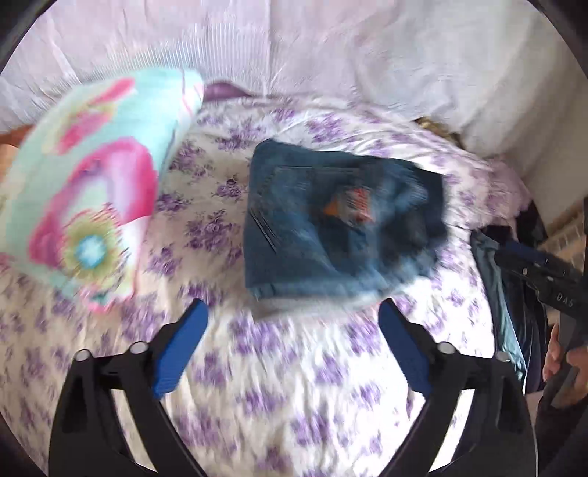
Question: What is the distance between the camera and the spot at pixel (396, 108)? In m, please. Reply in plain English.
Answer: I'd estimate 0.348 metres.

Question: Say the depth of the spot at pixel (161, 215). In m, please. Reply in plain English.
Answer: Roughly 0.293 metres from the viewpoint.

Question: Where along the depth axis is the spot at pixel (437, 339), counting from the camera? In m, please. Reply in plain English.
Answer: 0.308 metres, roughly.

